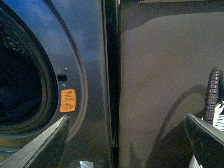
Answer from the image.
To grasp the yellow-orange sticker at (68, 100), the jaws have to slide left.
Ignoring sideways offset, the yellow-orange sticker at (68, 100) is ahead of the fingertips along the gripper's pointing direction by 0.171 m.
